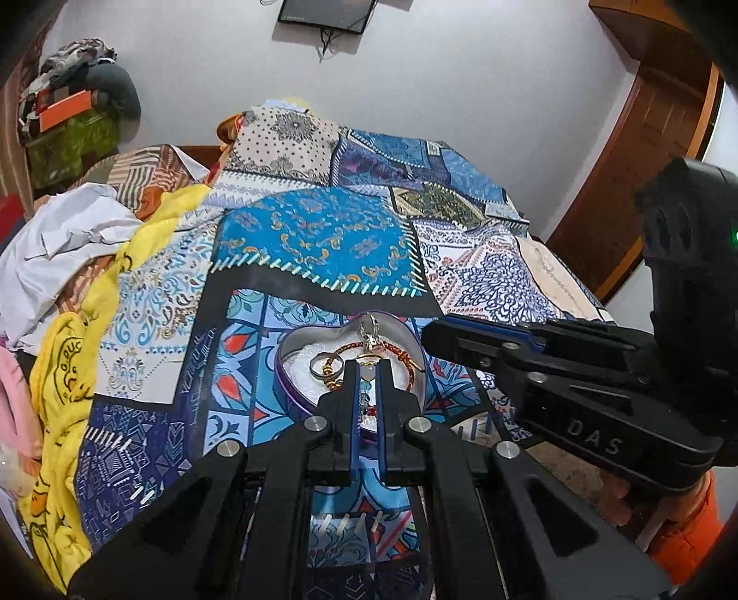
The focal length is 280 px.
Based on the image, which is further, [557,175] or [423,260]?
[557,175]

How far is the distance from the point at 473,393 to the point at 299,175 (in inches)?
19.50

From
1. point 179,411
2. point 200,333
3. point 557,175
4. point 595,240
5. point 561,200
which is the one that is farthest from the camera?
point 561,200

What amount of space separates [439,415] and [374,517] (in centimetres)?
8.2

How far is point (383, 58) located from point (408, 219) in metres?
1.25

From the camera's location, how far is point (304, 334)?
181 millimetres

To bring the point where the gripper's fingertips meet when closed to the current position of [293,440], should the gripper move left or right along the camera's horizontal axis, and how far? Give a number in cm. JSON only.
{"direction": "left", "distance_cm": 2.1}

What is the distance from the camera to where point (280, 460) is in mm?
62

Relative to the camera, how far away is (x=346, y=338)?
0.20 meters

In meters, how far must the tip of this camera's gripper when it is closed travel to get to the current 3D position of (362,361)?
0.06

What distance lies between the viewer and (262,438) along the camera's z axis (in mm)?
150

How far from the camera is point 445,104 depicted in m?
1.25

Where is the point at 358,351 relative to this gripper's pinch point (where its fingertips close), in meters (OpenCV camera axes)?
(-0.008, 0.002, 0.061)

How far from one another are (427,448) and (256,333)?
0.16 metres

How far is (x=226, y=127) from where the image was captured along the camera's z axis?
554 millimetres

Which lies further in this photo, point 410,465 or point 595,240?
point 595,240

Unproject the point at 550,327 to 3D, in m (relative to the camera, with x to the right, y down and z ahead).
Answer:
(0.101, 0.017, 0.135)

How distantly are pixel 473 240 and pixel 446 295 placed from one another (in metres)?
0.13

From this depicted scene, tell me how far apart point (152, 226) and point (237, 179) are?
0.21 meters

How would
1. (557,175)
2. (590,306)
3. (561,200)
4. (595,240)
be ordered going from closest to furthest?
1. (590,306)
2. (595,240)
3. (557,175)
4. (561,200)

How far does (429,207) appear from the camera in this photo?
19.12 inches

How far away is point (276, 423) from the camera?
16.0cm

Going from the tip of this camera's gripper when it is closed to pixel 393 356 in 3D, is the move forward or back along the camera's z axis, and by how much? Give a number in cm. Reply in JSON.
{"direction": "forward", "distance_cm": 6.6}

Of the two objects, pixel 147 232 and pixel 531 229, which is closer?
pixel 147 232

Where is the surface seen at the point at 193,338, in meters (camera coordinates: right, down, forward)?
(-0.139, 0.032, 0.190)

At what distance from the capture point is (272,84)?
1.03 m

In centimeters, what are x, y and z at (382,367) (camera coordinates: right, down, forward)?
(0.5, 2.9, 11.4)
